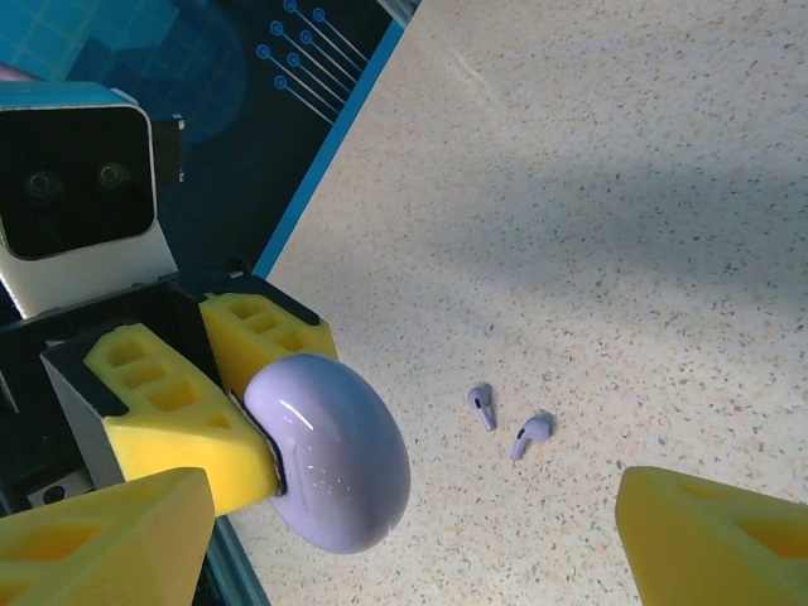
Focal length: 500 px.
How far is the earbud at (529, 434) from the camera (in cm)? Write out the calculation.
Real span ≈ 3.1 cm
Edge pixels: (512, 447), (552, 419)
Span in the image = sqrt((552 - 512)^2 + (447 - 419)^2) = 49 px
Depth = focal length * real span / span in the image = 500 * 3.1 / 49 = 31.6 cm
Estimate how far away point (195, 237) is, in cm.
68.7
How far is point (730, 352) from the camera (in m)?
0.262
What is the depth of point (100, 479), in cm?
13.0
